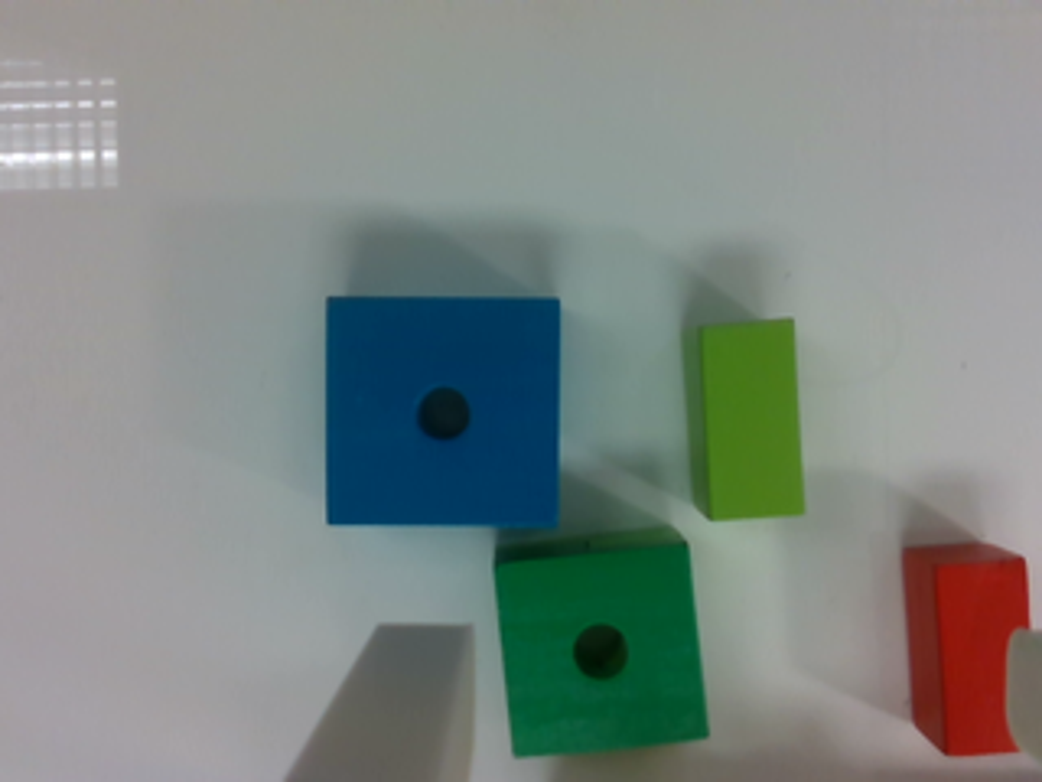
If this photo were mirrored left-to-right, would the blue block seen at 395,350 then appear to the right of the green block seen at 597,627? Answer in JSON. -> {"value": "yes"}
Which side of the green block seen at 597,627 needs a block so the blue block seen at 395,350 can't slide sideways into it, left or right, from the camera's view? Answer in JSON. -> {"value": "left"}
